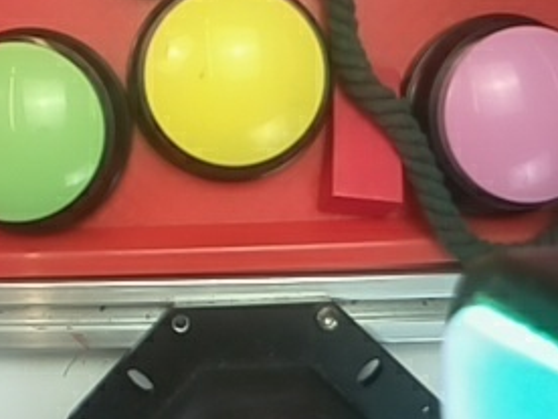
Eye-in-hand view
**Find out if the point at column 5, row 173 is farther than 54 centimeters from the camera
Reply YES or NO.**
NO

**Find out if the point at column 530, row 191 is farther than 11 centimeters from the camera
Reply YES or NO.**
YES

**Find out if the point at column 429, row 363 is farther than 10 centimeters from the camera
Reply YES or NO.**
YES

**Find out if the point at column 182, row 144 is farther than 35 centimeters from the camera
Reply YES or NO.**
NO

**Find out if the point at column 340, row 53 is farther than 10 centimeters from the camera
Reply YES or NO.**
YES

